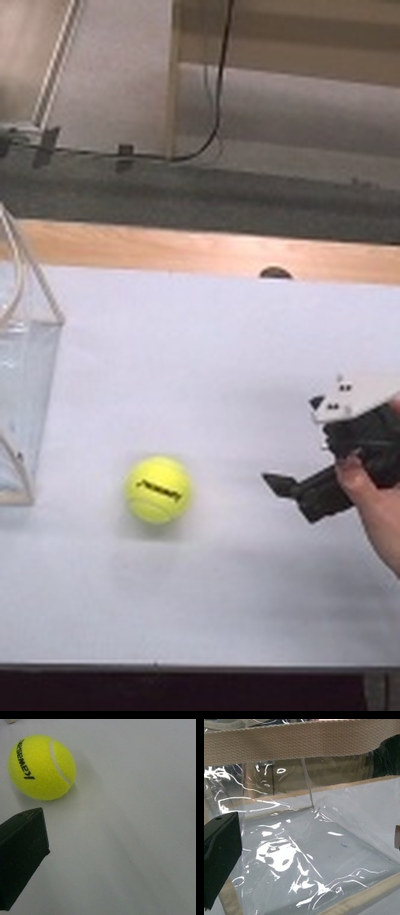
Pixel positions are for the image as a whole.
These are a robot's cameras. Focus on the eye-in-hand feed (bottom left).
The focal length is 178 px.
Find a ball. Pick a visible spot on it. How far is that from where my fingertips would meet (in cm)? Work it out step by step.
Where the fingertips would meet: at (135, 827), depth ≈ 11.2 cm
Ball: at (42, 766), depth ≈ 16.5 cm
Ahead = object depth - fingertip depth = 16.5 - 11.2 = 5.3 cm
Right of the fingertips ≈ -8.3 cm
Down from the fingertips ≈ -5.3 cm
Straight-line distance = sqrt(ahead^2 + right^2 + down^2) = sqrt(5.3^2 + (-8.3)^2 + (-5.3)^2) = 11.2 cm
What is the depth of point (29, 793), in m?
0.178
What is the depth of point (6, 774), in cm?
22.6
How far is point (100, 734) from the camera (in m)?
0.265
